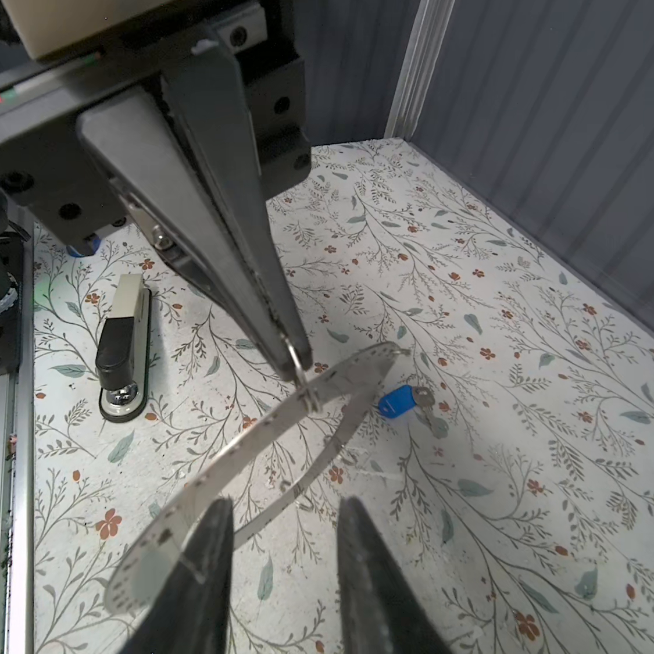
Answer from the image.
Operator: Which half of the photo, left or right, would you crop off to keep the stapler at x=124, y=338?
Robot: Right
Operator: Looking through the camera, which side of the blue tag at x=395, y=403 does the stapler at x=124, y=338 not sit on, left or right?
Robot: Right
